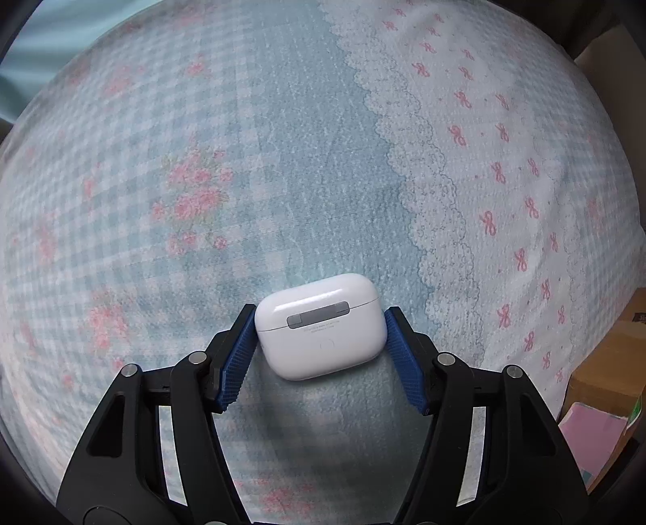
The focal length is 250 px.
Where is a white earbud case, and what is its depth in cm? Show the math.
Location: (328, 325)
Edges: (260, 344), (382, 311)
Apparent span = √((382 − 260)² + (344 − 311)²) = 126 px
Physical span ≈ 5.6 cm
Depth = focal length × physical span ÷ apparent span = 250 × 5.6 ÷ 126 = 11.1 cm
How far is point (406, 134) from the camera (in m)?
0.14
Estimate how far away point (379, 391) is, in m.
0.12
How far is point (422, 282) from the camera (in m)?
0.13
